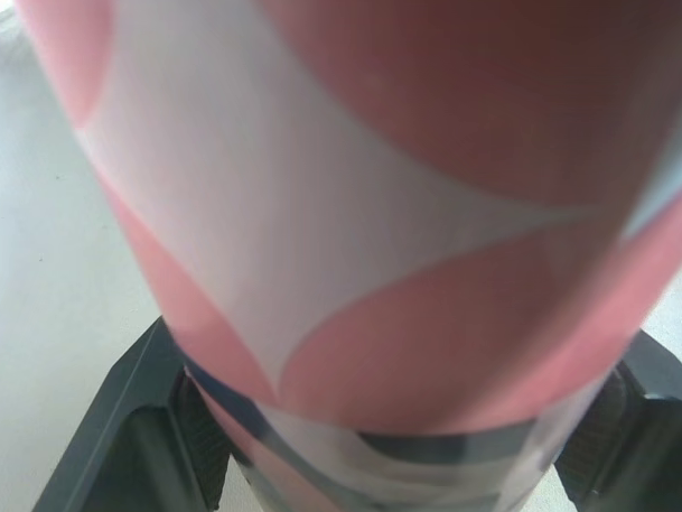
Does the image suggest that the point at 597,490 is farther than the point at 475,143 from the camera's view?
Yes

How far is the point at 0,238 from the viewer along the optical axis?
133 mm

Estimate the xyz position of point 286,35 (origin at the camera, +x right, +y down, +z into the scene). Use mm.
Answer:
(-5, -19, 38)

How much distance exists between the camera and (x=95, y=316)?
12.1cm

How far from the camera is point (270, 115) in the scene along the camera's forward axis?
0.135 feet

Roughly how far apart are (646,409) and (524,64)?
51 millimetres

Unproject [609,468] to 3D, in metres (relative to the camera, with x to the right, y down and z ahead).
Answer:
(0.039, 0.031, 0.064)

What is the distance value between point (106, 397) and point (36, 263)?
3.58 inches

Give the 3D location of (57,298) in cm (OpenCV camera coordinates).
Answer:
(-8.1, 1.2, 12.3)

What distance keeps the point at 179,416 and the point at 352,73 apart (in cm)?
5.1

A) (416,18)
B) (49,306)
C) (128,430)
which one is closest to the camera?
(416,18)

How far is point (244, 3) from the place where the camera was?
38 mm

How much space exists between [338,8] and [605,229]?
37 millimetres

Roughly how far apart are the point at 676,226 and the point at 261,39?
60mm

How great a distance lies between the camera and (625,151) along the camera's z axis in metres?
0.044

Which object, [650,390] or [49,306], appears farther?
[49,306]

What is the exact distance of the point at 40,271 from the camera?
5.01 inches

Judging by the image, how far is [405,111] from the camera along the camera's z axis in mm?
39

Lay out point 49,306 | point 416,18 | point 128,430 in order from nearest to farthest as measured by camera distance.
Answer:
1. point 416,18
2. point 128,430
3. point 49,306

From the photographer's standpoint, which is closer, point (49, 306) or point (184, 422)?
point (184, 422)

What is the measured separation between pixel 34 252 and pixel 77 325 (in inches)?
1.20

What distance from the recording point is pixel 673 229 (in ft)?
0.199

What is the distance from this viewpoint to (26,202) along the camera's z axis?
0.456 feet
